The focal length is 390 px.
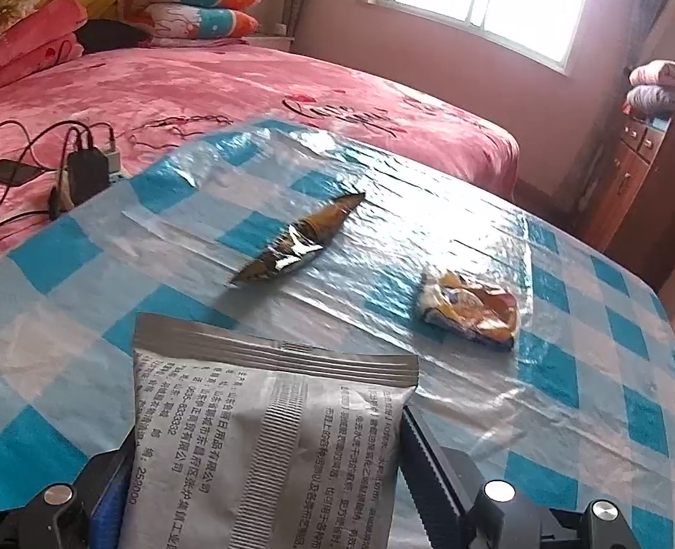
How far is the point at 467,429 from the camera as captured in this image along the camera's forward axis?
0.631 feet

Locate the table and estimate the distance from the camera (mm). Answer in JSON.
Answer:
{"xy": [599, 402], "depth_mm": 231}

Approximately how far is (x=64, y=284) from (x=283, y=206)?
18.5 centimetres

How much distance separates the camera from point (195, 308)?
0.705 ft

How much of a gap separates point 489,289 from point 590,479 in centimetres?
15.0

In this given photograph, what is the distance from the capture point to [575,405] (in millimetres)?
223

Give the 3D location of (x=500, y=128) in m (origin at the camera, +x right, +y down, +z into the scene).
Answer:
(0.676, -0.600, 1.441)

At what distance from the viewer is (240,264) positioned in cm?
25.4

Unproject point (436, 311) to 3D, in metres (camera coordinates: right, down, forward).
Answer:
(0.063, 0.022, 0.244)

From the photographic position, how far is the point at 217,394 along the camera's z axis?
94 mm

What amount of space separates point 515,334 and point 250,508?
22.2cm

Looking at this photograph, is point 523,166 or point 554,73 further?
point 523,166

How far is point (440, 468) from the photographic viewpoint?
8.2 centimetres

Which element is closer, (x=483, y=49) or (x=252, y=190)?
(x=252, y=190)

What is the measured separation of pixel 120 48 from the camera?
1.43m

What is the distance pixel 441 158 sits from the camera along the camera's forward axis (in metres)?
0.82

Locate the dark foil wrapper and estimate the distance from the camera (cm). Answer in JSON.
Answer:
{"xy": [299, 241], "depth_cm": 27.0}

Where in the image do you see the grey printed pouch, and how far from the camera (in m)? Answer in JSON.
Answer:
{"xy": [262, 496], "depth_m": 0.079}

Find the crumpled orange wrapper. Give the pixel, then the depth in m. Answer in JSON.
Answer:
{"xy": [470, 305], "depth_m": 0.257}

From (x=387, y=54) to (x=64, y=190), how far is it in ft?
8.43

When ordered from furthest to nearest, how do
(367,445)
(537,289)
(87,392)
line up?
(537,289), (87,392), (367,445)
